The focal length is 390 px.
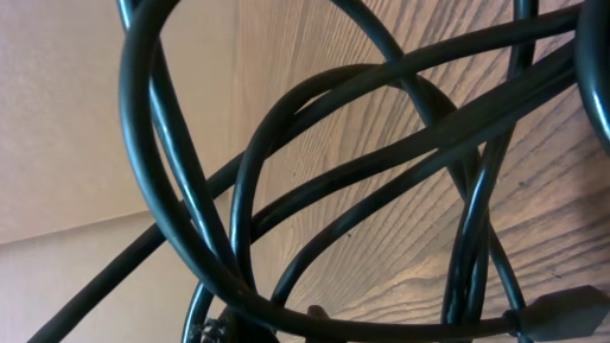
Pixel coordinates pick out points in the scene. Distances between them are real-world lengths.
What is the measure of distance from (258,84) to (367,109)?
240 mm

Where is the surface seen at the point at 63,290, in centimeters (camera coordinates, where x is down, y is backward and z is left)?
(27.2, -84.2, 55.4)

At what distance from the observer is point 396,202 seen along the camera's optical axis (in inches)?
10.19

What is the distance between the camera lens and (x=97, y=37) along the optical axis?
458mm

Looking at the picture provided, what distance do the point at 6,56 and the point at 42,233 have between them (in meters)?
0.530

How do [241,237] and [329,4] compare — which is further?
[329,4]

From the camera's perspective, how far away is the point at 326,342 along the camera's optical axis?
0.235 feet

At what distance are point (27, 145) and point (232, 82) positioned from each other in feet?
1.076

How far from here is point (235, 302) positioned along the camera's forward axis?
0.070m

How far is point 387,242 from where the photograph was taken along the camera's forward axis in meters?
0.284

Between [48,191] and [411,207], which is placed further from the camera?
[48,191]

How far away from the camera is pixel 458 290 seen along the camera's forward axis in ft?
0.352

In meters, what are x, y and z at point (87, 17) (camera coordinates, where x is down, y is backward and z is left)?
(-0.176, -0.430, 0.249)

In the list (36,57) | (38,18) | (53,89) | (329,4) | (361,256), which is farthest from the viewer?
(53,89)

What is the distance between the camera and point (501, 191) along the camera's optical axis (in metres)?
0.179

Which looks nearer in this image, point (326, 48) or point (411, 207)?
point (411, 207)

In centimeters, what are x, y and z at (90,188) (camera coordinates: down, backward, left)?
(3.3, -73.9, 42.5)

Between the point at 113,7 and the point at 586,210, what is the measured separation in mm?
476

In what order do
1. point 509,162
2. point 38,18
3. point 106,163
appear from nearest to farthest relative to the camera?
point 509,162
point 38,18
point 106,163

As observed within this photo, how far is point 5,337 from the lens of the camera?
0.775m

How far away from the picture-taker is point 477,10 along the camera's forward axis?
167 millimetres

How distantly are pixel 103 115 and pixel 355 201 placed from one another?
44.9 centimetres

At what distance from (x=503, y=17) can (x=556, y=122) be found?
46 mm
